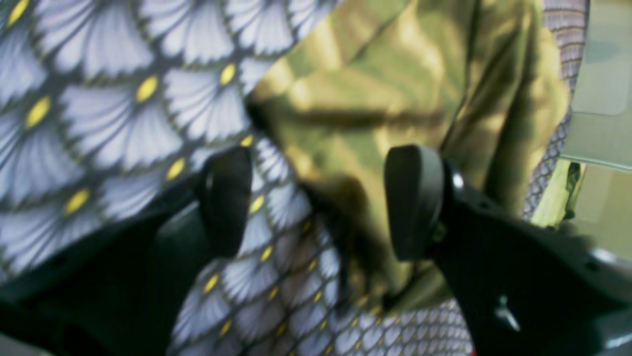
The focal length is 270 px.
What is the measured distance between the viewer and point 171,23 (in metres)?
0.08

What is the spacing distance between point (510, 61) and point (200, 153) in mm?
219

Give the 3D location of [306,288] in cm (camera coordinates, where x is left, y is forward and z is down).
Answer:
(0.8, 14.3, 5.7)

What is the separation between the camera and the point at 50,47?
67 millimetres

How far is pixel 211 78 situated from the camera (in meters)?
0.09

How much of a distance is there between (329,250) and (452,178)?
3.26 inches

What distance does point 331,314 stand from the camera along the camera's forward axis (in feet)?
0.53

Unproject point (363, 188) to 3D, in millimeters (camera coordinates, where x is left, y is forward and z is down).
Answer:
(-21, 135, 4)

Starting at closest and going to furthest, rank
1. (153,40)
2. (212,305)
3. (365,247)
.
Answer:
(153,40) < (212,305) < (365,247)

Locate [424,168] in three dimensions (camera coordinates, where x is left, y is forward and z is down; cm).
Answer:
(-3.2, 8.2, -0.4)

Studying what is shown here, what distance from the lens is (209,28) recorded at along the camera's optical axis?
0.292 ft

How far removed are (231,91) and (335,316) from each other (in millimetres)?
139

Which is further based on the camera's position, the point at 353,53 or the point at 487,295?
the point at 353,53

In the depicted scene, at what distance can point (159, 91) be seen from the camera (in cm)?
8.5

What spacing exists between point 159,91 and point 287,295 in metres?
0.11

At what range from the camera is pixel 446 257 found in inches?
3.35

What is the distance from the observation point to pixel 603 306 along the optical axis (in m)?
0.05

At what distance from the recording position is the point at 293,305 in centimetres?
14.0

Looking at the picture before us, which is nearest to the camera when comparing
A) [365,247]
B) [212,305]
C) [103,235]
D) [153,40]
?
[103,235]

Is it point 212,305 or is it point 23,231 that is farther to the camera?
point 212,305

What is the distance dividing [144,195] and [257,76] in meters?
0.06

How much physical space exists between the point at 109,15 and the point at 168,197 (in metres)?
0.05
